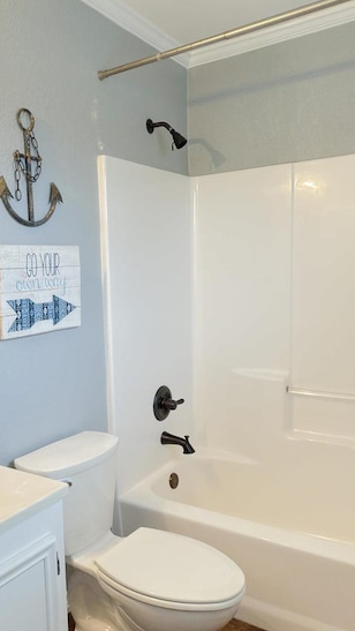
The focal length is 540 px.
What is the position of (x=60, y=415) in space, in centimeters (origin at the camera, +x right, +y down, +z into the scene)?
(-44, 38, 192)

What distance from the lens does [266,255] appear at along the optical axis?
8.64 ft

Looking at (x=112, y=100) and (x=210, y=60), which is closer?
(x=112, y=100)

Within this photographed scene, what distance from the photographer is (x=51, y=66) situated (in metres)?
1.87

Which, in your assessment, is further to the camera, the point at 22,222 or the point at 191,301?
the point at 191,301

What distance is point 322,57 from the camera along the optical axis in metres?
2.45

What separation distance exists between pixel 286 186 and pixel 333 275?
0.46 meters

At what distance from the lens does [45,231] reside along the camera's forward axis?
1833mm

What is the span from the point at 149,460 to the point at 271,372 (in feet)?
2.40

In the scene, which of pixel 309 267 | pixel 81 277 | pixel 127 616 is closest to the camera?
pixel 127 616

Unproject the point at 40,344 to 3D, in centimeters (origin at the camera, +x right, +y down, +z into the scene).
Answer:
(-48, 10, 182)

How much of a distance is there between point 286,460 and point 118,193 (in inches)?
58.2

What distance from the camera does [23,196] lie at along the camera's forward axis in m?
1.73

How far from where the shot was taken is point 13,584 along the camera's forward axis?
3.64 ft

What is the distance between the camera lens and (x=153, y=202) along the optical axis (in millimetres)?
2454

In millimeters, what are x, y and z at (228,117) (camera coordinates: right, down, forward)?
(227, -929, 2677)

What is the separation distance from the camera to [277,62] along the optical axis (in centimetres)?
255

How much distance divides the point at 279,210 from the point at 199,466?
130cm

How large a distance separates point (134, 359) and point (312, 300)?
86 centimetres

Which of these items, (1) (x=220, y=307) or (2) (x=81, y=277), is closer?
(2) (x=81, y=277)

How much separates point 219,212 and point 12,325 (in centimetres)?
140

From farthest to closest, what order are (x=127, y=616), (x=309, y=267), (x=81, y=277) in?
(x=309, y=267) → (x=81, y=277) → (x=127, y=616)

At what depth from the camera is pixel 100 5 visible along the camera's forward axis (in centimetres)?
208
